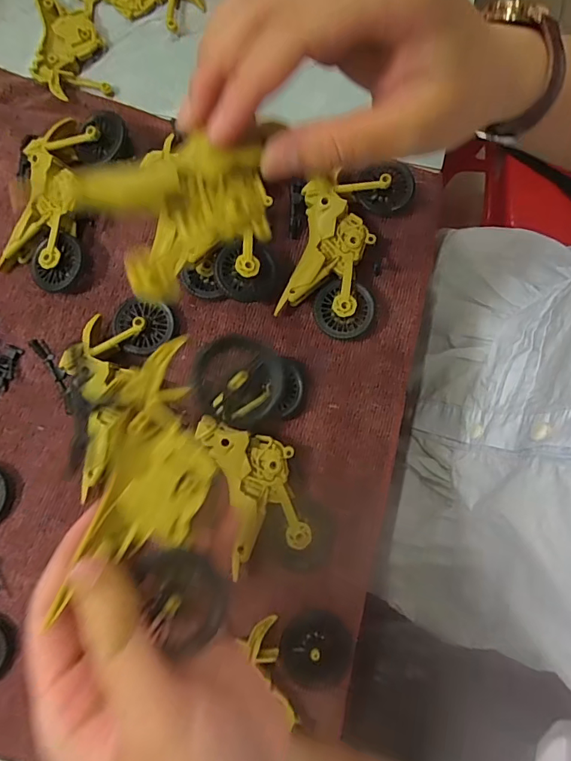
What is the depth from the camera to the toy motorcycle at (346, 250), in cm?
28.9
